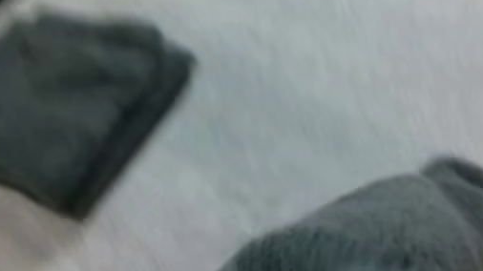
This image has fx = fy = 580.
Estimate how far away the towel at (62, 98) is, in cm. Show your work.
Real span ≈ 14.3 cm
Opposite edges: (0, 182), (121, 21)
Span in pixels = √((121 - 0)² + (182 - 21)²) = 201 px
Distance = focal length · real span / span in pixels = 580 · 14.3 / 201 = 41.3 cm
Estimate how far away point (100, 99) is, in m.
0.408
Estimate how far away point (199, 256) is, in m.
0.380
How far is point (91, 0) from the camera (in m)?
0.522
